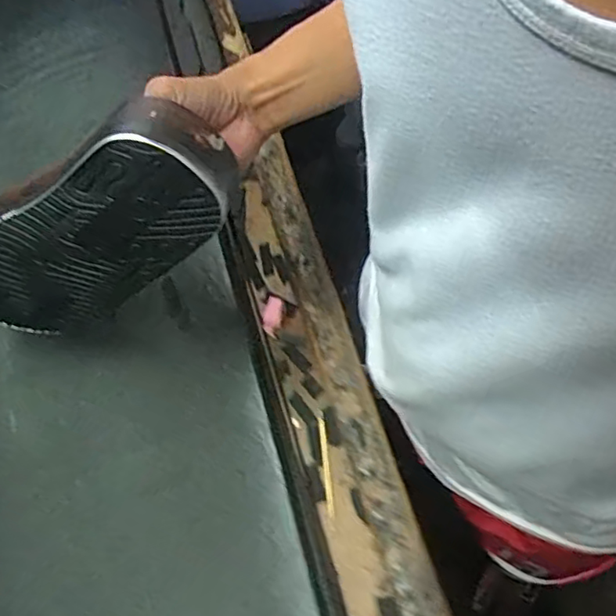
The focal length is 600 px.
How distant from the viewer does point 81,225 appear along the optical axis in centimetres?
39.0

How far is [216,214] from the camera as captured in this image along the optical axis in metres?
0.37

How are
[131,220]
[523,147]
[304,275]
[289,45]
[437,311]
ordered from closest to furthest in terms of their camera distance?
[523,147] → [437,311] → [131,220] → [289,45] → [304,275]

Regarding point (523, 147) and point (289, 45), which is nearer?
point (523, 147)

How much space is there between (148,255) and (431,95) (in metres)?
0.23

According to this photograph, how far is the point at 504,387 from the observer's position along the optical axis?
0.31 meters

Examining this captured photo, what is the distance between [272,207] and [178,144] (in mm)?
297

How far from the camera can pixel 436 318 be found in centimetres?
33.7

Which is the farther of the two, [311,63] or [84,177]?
[311,63]

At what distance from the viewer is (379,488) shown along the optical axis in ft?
1.55

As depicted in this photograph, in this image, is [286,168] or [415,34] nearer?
[415,34]

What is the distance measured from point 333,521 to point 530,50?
0.41 metres

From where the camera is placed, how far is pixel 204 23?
2.495 feet

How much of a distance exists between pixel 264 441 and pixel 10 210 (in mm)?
250

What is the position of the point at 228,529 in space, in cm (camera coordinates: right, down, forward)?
(-6.1, 17.5, 47.6)

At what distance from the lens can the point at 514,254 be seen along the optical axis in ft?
0.84

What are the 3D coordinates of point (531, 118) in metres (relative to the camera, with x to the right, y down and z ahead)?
(0.079, -0.067, 0.208)

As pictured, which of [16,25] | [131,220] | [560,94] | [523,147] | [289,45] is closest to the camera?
[560,94]

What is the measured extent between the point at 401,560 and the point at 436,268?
0.25 m

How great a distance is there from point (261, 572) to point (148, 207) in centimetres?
28.0

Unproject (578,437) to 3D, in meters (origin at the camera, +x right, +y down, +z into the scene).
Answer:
(0.137, 0.065, 0.296)

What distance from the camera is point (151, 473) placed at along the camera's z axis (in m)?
0.51

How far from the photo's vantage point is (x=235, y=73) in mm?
438
